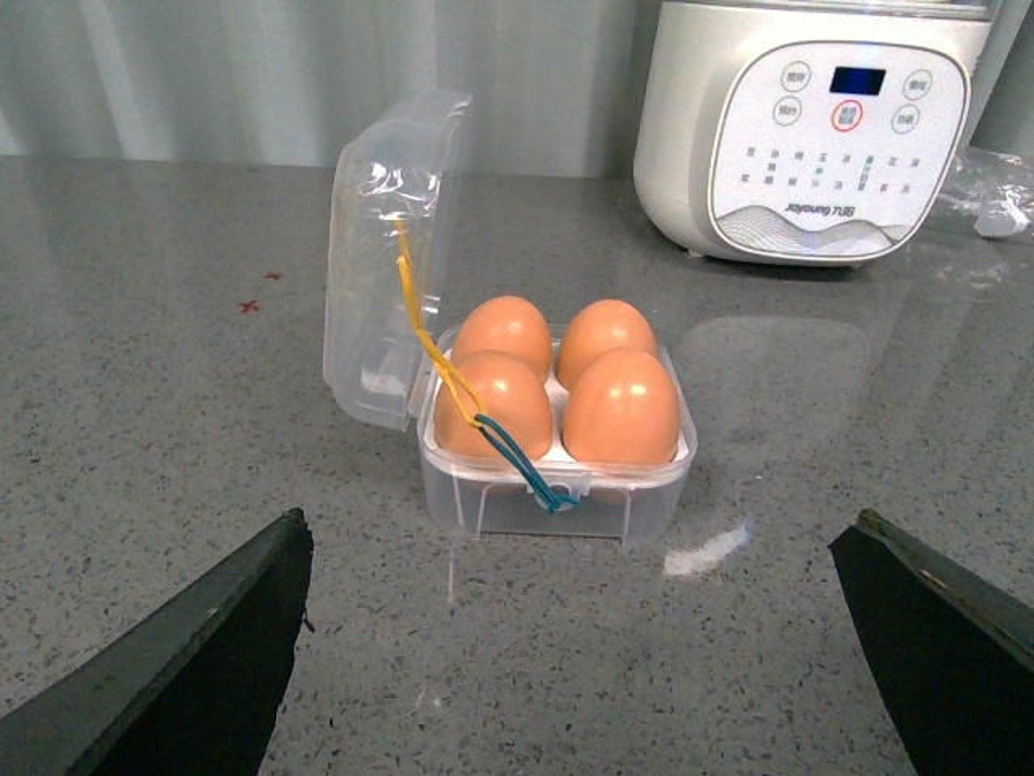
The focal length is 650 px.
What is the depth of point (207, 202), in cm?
55.8
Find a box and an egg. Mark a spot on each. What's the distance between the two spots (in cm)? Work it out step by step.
Box: at (396, 173), depth ~ 16.9 cm
Egg: at (622, 416), depth ~ 21.9 cm
Offset across the image ~ 9.4 cm
Depth offset = 21.9 - 16.9 = 5.0 cm
Distance = sqrt(offset across the image**2 + depth offset**2) = sqrt(9.4**2 + 5.0**2) = 10.6 cm
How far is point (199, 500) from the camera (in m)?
0.246
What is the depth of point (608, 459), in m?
0.222
